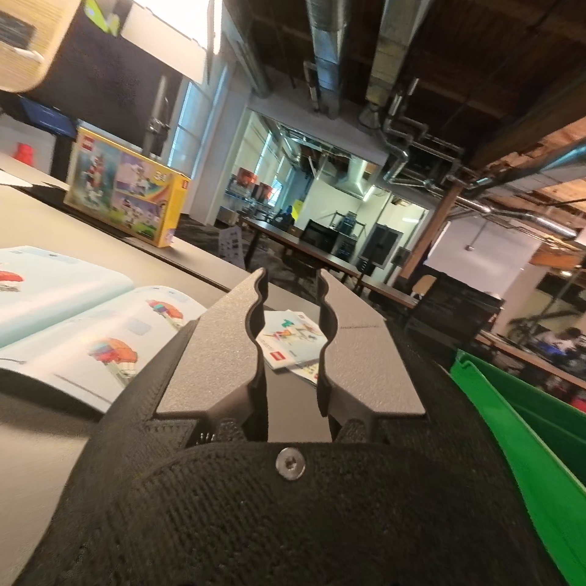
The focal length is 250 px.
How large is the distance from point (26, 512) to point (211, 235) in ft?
15.613

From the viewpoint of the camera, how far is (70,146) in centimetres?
148.0

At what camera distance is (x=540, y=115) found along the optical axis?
2690 millimetres

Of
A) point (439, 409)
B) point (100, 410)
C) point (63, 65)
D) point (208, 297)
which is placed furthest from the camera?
point (63, 65)

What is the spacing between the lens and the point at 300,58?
152.69 inches

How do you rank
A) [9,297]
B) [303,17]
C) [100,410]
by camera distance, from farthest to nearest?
[303,17], [9,297], [100,410]

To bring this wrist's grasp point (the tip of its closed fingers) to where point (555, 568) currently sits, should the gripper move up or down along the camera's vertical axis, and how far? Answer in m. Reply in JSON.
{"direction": "down", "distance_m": 0.059}

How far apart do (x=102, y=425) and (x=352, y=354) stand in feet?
0.230

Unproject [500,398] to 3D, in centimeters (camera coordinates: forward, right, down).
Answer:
(18.3, 15.4, 7.9)

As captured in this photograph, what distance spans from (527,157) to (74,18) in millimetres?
5632

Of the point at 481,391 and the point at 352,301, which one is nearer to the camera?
the point at 352,301

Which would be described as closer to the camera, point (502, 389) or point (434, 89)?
point (502, 389)

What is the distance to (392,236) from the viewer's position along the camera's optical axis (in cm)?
191.5

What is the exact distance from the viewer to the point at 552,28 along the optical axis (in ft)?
6.587

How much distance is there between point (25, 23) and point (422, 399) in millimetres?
657

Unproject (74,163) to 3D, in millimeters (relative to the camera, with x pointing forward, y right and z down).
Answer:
(447, -398, -235)

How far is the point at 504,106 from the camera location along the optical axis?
3113 millimetres

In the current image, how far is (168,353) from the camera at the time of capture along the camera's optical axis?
3.17 inches

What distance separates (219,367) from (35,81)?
563mm

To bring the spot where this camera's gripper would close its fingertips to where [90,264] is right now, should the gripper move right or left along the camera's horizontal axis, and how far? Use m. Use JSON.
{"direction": "left", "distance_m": 0.236}

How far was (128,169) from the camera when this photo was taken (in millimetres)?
439

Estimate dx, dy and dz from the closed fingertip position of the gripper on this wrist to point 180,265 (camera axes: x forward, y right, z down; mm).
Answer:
(286, -201, -36)

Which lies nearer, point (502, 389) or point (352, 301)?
point (352, 301)

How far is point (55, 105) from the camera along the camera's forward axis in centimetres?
127.5

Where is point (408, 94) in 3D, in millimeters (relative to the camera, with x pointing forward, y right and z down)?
(3209, 1512, -2595)

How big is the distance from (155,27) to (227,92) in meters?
5.266

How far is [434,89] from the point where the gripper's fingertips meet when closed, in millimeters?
4408
